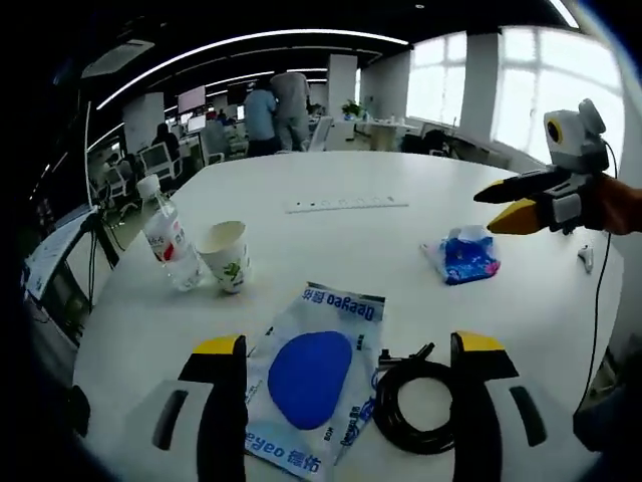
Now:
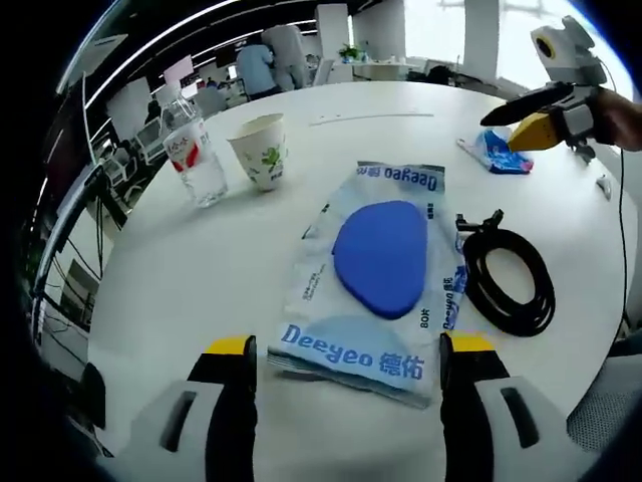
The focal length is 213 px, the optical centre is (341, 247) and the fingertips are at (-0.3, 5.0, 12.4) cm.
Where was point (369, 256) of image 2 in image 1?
[294, 382]
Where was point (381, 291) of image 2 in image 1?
[298, 410]
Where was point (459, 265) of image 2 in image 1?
[371, 396]
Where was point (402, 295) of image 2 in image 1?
[313, 416]
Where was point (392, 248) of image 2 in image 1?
[314, 378]
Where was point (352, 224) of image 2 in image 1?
[288, 351]
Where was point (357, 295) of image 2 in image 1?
[280, 409]
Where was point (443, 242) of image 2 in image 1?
[363, 374]
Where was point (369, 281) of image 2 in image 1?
[290, 401]
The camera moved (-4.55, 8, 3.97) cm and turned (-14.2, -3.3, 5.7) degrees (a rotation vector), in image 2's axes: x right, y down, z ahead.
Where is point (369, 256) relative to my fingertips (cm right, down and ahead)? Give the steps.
In image 1: (294, 382)
Lens distortion: too large to triangulate
Estimated depth ≈ 16.3 cm
Right of the camera = (x - centre x) × depth / focal length = (369 - 341) × 16.3 / 213 = 2.1 cm
Down from the camera = (y - centre y) × depth / focal length = (256 - 247) × 16.3 / 213 = 0.7 cm
From the fingertips = (right, down, depth) - fingertips = (2.1, 0.7, 16.3) - (-0.3, 5.0, 12.4) = (2.4, -4.3, 3.9) cm
Would the fingertips close on that exact spot? no
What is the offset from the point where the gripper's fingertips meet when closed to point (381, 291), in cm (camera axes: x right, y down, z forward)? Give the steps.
In image 1: (298, 410)
Lens distortion: too large to triangulate
Estimated depth ≈ 14.4 cm
Right of the camera ≈ 2.8 cm
Down from the camera ≈ 3.1 cm
From the fingertips = (right, down, depth) - fingertips = (2.8, 3.1, 14.4) - (-0.3, 5.0, 12.4) = (3.1, -1.9, 2.0) cm
Would the fingertips close on that exact spot? no
